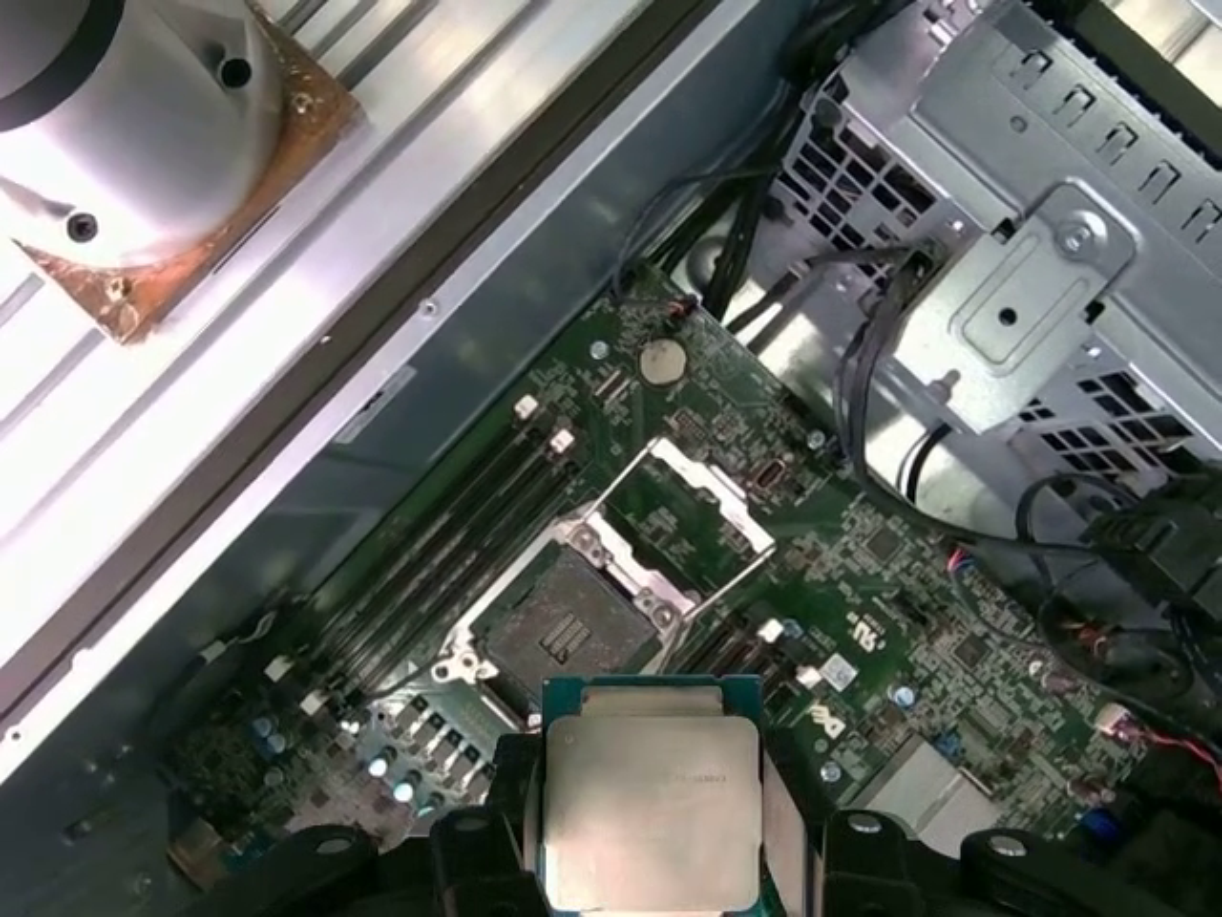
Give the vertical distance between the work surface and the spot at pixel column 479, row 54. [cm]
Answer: 0.0 centimeters
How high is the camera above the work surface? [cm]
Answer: 34.3 centimeters
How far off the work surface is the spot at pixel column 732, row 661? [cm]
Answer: 2.0 centimeters
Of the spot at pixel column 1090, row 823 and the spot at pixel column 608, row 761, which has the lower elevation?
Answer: the spot at pixel column 1090, row 823
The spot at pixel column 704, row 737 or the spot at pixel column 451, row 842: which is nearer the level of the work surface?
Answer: the spot at pixel column 704, row 737
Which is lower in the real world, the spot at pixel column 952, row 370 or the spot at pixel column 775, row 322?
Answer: the spot at pixel column 775, row 322
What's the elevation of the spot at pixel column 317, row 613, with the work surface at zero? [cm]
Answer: 2.0 centimeters
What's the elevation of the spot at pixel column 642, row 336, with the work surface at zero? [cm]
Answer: 2.2 centimeters
